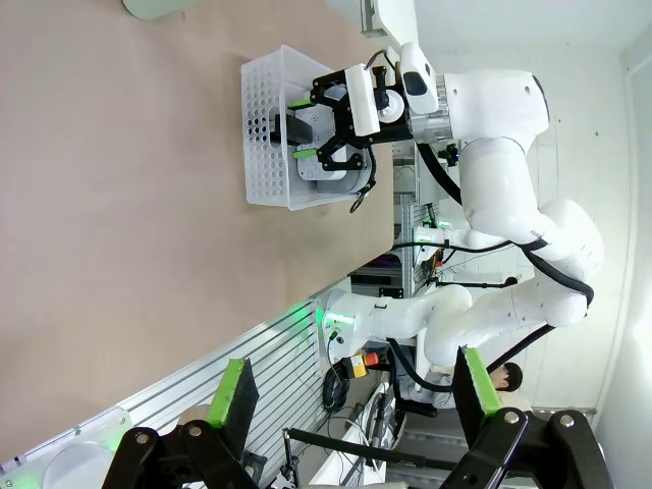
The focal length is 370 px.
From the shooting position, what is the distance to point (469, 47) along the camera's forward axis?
3.02 meters

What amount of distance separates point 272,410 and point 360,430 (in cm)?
37.3

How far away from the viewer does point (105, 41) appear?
27.1cm

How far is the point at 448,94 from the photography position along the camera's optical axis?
1.292 ft

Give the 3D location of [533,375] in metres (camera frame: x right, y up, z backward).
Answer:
(2.125, -1.286, -3.246)

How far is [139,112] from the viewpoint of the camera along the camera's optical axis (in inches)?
12.73

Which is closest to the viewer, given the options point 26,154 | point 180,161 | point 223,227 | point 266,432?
point 26,154

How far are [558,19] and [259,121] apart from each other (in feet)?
10.73

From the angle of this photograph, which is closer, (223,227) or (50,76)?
(50,76)

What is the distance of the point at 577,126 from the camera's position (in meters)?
2.68

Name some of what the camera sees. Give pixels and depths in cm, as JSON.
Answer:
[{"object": "basket", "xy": [267, 132], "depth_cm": 45.2}]

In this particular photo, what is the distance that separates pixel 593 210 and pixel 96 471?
3.67m

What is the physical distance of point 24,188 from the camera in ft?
0.74

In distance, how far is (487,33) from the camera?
109.66 inches

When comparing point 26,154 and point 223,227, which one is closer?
point 26,154

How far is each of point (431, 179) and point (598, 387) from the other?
295.2cm

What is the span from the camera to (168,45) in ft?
1.12

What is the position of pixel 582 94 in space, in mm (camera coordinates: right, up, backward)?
(2319, 1417, -2574)
